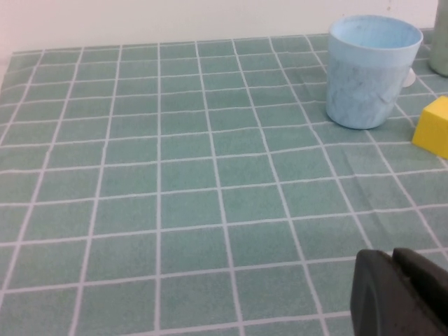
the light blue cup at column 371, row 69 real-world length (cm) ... 10.6
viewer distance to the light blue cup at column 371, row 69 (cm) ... 35.7
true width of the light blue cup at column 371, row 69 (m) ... 0.071
